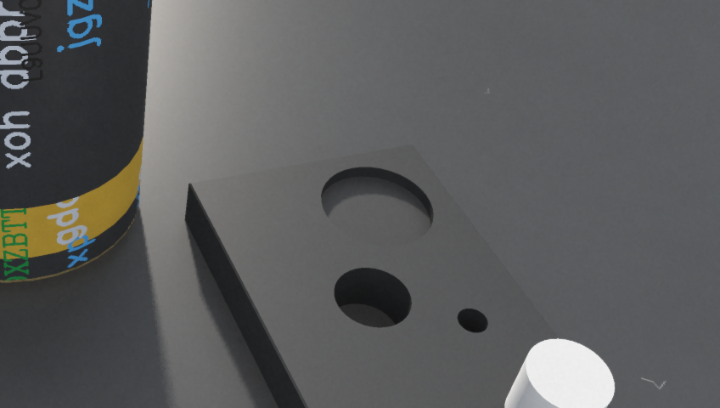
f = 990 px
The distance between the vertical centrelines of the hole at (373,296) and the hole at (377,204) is 1.5 inches.
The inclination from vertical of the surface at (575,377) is 90°.
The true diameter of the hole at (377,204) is 1.4 inches.
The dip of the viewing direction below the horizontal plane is 41°.
